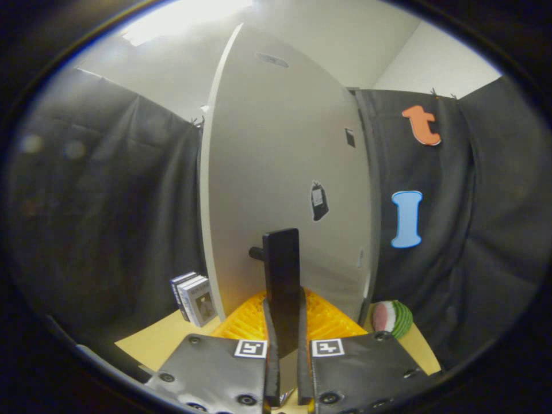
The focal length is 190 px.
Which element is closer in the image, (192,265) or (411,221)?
(411,221)

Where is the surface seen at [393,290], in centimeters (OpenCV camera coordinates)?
(59.5, 49.0, 74.0)

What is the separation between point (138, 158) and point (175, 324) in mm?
911

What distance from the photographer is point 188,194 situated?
3.165ft

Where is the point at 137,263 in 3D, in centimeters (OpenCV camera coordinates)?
(-63.7, 28.0, 65.2)

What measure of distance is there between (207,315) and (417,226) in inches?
42.42

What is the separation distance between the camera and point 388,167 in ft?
2.321

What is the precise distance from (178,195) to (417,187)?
1164 mm

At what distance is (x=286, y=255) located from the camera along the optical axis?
0.119 m

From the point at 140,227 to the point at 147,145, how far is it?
45.3cm

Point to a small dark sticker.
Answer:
[319, 202]

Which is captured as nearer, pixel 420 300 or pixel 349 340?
pixel 349 340

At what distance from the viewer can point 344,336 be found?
0.070 metres

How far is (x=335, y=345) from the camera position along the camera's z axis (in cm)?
5.7

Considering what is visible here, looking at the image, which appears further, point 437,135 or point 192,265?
point 192,265

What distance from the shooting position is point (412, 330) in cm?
40.1

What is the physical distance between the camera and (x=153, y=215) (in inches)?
30.19

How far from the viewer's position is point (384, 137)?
2.279ft

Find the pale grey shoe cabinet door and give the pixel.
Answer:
[284, 172]

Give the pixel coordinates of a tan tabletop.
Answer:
[157, 344]
